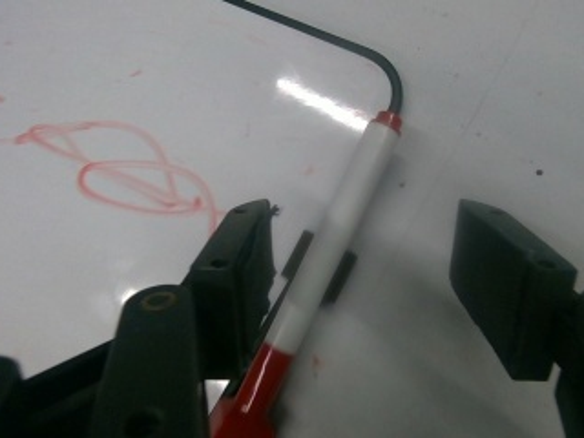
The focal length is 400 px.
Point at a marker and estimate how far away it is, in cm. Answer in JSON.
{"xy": [239, 420], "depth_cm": 11.4}
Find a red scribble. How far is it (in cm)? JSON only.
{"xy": [48, 135], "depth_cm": 15.4}
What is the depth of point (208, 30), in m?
0.152
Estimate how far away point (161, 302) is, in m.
0.068
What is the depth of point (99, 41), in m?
0.160
